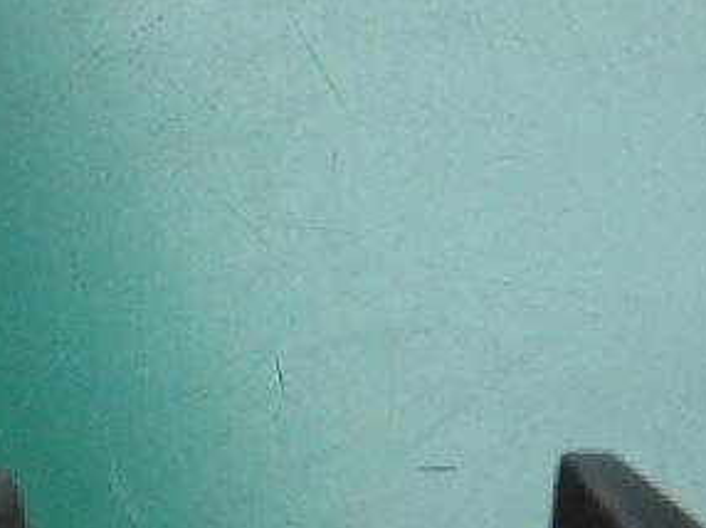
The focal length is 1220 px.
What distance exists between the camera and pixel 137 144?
36.8 cm

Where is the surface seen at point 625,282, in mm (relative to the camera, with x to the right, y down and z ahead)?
(76, 5, 349)

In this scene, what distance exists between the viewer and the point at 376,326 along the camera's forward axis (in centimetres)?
34.6

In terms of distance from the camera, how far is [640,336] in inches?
13.52

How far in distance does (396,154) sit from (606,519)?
26.9 centimetres

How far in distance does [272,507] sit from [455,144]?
12.0 centimetres

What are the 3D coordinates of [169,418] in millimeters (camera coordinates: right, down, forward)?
(-51, 43, 337)

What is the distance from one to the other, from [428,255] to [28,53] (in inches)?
5.62

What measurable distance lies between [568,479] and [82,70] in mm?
294

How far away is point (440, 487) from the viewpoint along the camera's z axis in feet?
1.079

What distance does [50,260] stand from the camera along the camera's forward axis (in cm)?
35.5

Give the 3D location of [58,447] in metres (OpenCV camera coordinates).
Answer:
(-0.081, 0.051, 0.334)

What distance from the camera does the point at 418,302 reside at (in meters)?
0.348

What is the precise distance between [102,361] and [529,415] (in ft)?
0.392

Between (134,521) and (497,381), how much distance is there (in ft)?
0.347

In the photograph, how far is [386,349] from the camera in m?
0.343

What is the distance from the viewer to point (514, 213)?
35.8cm

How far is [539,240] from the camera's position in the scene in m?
0.355
